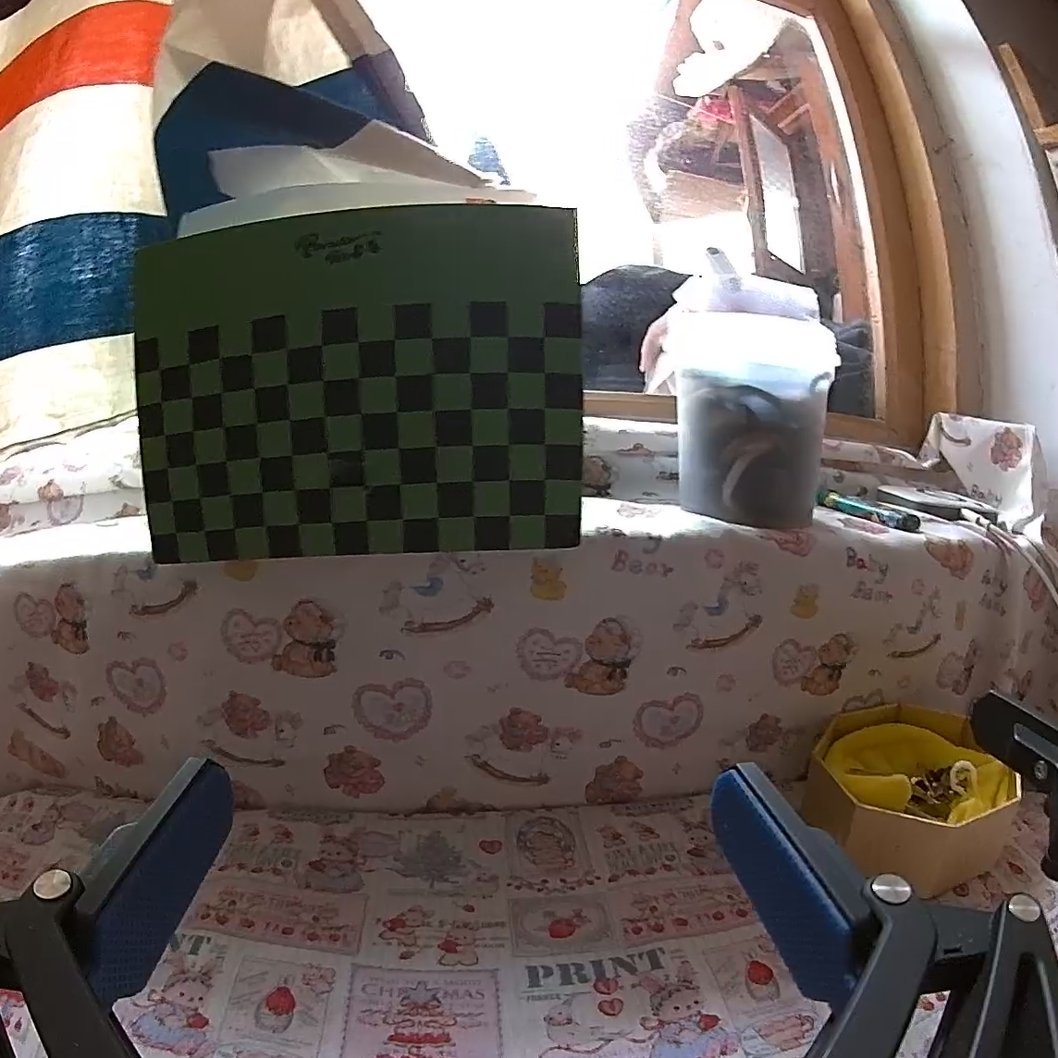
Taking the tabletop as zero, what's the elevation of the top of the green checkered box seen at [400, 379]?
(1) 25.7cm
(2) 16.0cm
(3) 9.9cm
1
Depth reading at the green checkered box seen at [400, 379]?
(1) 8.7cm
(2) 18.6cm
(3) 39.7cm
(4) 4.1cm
2
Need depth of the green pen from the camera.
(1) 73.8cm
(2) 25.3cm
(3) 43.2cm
2
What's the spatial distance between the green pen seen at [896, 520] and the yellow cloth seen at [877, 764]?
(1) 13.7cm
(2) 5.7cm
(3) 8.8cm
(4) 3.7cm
1
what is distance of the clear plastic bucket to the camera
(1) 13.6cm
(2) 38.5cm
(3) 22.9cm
3
